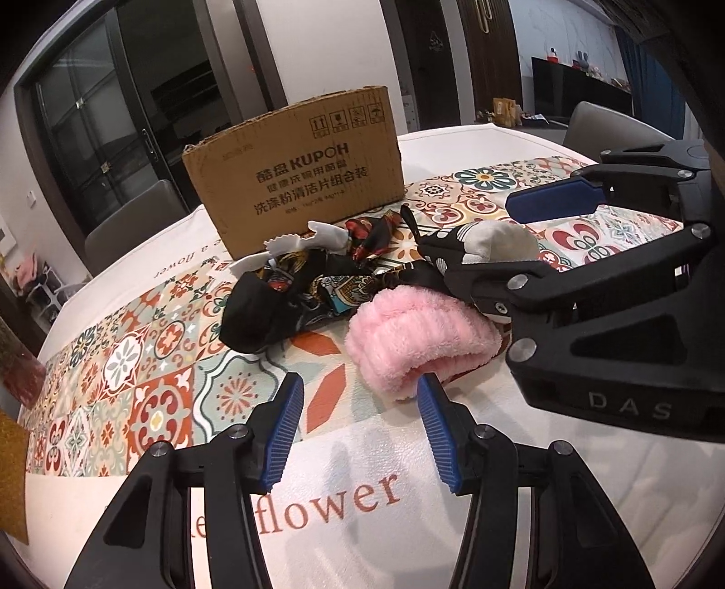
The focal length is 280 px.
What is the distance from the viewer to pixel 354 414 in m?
0.16

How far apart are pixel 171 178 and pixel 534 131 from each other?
279.6 centimetres

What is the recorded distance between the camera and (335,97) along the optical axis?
8.67 inches

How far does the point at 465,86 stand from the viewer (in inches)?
72.90

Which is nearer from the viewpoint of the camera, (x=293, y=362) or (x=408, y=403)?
(x=408, y=403)

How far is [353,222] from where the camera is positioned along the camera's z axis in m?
0.25

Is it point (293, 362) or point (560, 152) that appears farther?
point (560, 152)

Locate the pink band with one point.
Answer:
(421, 335)

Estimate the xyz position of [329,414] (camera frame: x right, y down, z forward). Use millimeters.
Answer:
(-19, 66, 165)

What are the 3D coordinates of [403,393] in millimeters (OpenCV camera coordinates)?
(24, 46, 145)

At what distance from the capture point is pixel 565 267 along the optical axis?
202 mm

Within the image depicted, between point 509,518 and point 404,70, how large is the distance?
3.93m

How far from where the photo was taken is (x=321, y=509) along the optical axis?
124 mm

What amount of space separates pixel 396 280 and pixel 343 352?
0.07 m

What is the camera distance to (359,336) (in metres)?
0.15

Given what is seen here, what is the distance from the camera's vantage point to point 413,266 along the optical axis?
0.17 metres

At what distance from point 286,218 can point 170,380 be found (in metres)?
0.21

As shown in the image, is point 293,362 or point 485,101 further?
point 485,101
